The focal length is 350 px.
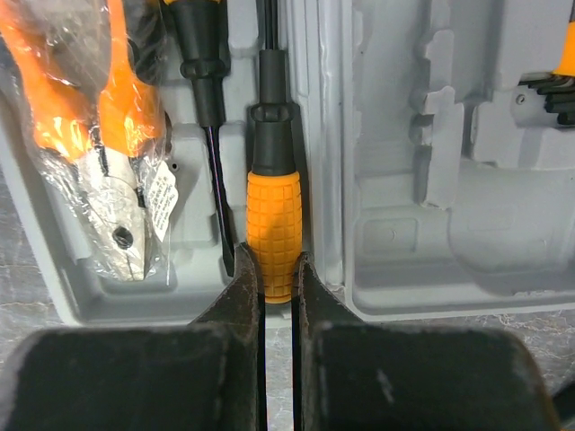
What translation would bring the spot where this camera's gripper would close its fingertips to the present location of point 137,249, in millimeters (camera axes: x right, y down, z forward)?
(-63, -3, 4)

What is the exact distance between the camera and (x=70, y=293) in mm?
160

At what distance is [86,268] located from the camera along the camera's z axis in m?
0.166

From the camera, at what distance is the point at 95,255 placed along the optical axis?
159 millimetres

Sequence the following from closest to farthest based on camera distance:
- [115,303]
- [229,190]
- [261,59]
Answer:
[261,59] < [229,190] < [115,303]

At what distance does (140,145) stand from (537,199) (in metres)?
0.177

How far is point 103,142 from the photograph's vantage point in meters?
0.129

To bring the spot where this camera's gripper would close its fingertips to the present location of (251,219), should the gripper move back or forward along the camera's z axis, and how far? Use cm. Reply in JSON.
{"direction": "back", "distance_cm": 2.0}

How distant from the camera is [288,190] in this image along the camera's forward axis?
0.410 ft

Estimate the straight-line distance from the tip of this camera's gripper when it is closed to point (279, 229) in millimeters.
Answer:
26

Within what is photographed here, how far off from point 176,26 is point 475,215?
0.150m

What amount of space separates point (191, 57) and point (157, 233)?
0.071 meters

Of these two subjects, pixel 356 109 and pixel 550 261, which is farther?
pixel 550 261

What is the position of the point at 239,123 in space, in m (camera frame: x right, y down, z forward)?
(-0.017, -0.035, 0.132)

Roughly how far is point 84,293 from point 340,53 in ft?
0.497

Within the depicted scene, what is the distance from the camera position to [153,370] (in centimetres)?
3.2

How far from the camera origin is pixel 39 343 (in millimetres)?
34

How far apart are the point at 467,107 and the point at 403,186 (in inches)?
1.54

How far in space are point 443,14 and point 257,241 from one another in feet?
0.357

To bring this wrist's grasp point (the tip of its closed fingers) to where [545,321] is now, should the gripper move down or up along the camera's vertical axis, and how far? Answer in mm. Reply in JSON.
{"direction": "down", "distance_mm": 40}

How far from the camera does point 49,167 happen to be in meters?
0.134

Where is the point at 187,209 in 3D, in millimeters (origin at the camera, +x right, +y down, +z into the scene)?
(-40, -3, 144)

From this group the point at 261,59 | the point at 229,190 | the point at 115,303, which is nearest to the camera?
the point at 261,59

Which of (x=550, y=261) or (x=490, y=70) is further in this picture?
(x=550, y=261)

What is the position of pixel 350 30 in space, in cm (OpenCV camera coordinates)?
(2.2, -6.2, 11.7)

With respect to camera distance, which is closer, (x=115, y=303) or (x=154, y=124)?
(x=154, y=124)

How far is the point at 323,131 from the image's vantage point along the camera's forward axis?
0.131m
